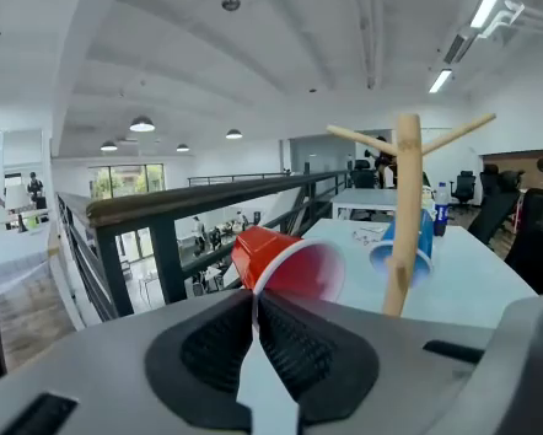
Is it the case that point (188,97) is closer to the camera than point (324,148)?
Yes.

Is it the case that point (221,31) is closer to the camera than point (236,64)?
Yes.

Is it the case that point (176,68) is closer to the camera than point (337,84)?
Yes.

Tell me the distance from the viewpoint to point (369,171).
It's about 332 cm away.

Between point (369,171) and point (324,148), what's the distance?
They're about 246 cm apart.

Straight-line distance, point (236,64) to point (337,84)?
I'd say 301 cm.

